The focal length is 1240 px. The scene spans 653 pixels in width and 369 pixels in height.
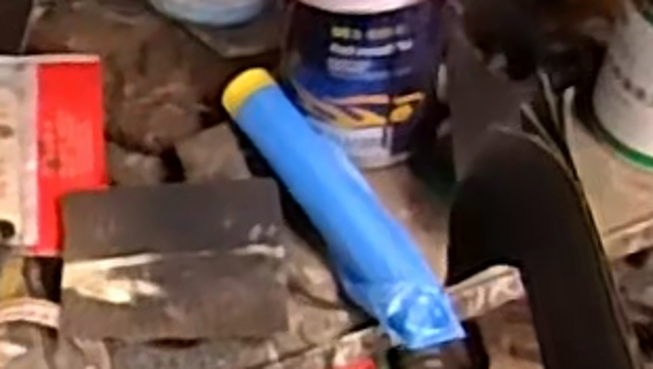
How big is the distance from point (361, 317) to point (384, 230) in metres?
0.056

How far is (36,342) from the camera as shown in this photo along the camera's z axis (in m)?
0.740

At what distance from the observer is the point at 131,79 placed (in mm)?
876

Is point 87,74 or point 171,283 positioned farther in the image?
point 87,74

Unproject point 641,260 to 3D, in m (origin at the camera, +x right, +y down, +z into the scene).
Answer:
(0.305, 0.075, 1.227)

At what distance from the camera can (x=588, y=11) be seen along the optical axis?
912mm

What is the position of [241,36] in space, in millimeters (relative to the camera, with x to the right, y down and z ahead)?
(-64, -110, 936)

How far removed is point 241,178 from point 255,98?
0.173 feet

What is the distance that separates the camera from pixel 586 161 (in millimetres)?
859

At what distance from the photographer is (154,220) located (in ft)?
2.557

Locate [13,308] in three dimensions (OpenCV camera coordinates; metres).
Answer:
(-0.189, 0.075, 0.733)

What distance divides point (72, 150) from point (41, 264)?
0.086m

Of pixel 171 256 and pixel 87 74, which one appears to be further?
pixel 87 74

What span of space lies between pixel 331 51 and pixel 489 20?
16.7cm

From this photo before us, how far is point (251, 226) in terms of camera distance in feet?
2.549

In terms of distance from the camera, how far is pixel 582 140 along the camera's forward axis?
86.6 cm

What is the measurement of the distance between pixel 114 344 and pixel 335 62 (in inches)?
8.67

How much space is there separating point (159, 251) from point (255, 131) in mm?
103

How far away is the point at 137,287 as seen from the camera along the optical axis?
74.9 cm

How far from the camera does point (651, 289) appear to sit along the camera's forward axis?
1.226 metres
